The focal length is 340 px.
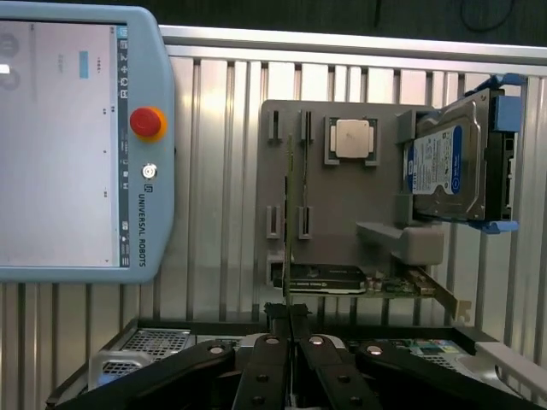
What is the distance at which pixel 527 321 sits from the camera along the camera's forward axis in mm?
422

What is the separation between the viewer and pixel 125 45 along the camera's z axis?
1.162ft

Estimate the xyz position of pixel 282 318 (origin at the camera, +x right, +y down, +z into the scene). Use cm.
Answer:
(0.4, 4.4, 13.5)

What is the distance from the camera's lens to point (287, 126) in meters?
0.393

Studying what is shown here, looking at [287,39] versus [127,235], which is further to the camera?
[287,39]

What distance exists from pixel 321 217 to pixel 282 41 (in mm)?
213

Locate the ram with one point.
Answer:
(288, 213)

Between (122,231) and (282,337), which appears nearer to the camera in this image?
(282,337)

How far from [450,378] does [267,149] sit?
13.19 inches

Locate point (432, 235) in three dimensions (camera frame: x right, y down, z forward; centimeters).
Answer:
(12.6, 2.1, 26.3)

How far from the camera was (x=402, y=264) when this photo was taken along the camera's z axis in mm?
377

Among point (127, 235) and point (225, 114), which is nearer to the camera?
point (127, 235)

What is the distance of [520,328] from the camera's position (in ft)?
1.382

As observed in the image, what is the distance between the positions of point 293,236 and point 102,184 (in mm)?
220

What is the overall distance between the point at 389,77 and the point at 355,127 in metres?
0.083

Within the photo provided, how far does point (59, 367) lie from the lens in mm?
401

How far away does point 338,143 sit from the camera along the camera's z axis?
0.381m

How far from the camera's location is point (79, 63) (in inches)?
13.96
